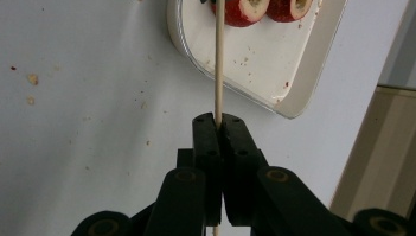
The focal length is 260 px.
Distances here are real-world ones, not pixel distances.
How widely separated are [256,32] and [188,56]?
0.236 feet

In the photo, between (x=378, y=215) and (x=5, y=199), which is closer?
(x=378, y=215)

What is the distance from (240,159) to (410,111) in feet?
5.24

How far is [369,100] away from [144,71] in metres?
0.39

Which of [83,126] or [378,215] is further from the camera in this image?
[83,126]

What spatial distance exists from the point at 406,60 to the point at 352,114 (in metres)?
1.45

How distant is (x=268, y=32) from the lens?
17.6cm

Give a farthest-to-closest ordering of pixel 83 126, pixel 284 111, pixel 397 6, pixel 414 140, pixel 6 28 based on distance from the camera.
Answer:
pixel 414 140, pixel 397 6, pixel 284 111, pixel 83 126, pixel 6 28

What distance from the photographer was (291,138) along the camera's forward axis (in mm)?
248

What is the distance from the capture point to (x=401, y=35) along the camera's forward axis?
4.950 feet

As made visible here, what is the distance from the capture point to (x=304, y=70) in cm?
21.5

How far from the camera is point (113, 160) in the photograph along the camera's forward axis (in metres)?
0.12

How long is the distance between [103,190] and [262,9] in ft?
0.40

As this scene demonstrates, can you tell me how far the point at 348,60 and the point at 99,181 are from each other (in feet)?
0.96

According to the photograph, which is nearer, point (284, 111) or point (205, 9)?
point (205, 9)

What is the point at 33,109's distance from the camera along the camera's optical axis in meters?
0.09

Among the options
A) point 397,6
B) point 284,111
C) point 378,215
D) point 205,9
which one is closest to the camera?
point 378,215

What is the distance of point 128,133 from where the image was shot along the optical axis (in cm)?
12.4

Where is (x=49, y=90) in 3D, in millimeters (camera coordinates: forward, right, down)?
(94, -61, -10)

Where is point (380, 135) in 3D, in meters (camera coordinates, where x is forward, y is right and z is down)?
(1.374, 0.886, 0.092)

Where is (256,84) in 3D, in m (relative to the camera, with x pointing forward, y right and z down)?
(0.182, 0.034, -0.023)

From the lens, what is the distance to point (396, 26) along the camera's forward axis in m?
0.40

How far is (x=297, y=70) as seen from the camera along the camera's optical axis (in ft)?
0.71
